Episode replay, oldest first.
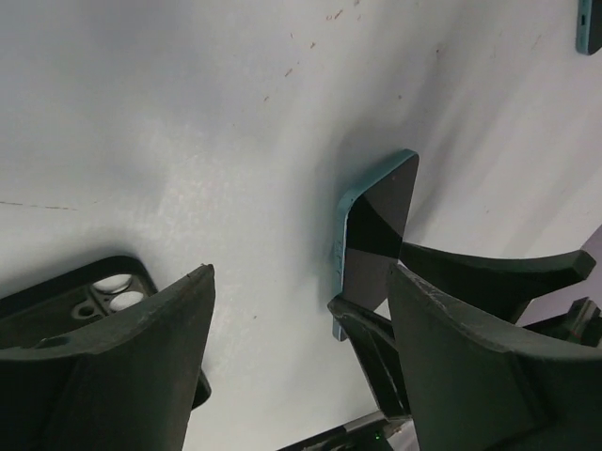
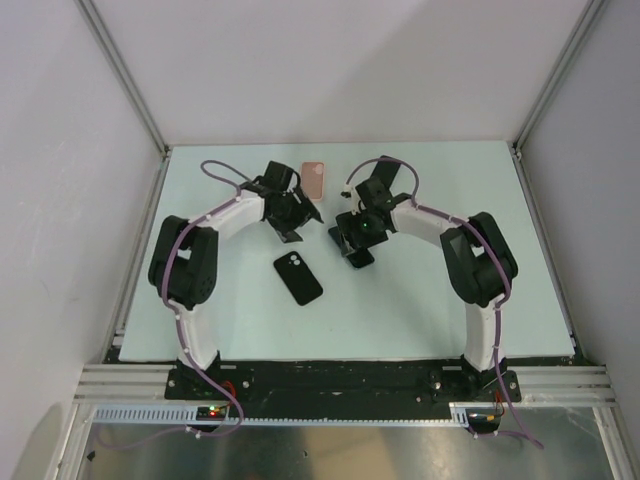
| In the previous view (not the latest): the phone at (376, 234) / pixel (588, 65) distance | 8.4 in |
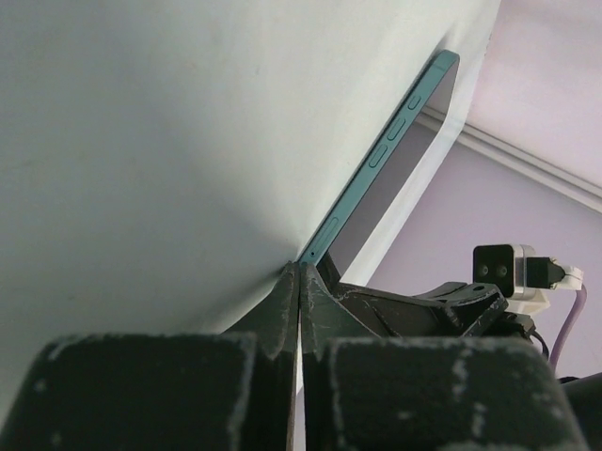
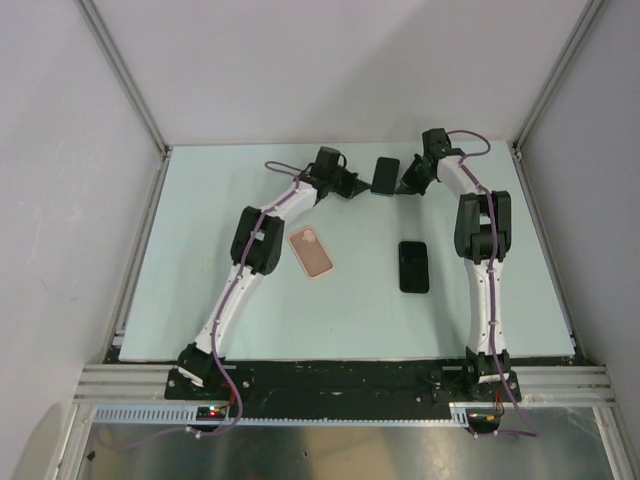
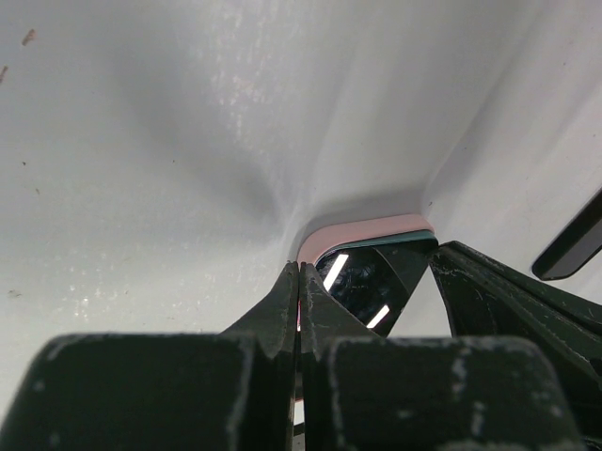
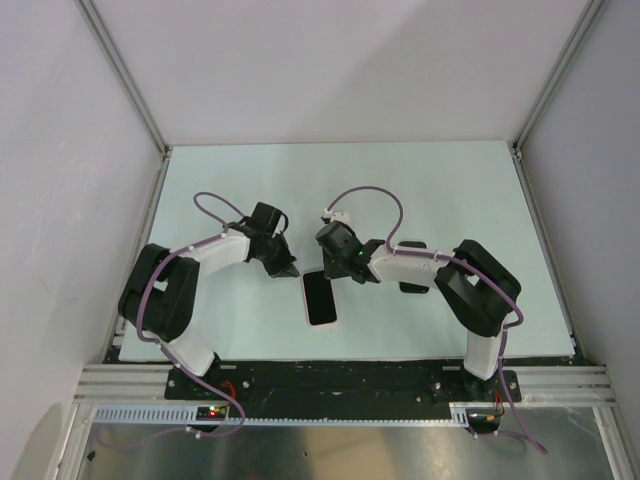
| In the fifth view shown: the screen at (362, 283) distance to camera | 7.1 in |
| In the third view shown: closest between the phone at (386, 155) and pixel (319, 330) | pixel (319, 330) |
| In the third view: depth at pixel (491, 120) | 18.2 in |
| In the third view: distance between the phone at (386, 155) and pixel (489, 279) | 7.5 in |
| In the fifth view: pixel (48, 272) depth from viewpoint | 4.7 in |
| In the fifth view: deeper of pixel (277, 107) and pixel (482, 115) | pixel (482, 115) |
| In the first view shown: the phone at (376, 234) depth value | 9.7 in |
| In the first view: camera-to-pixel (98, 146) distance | 5.4 in |
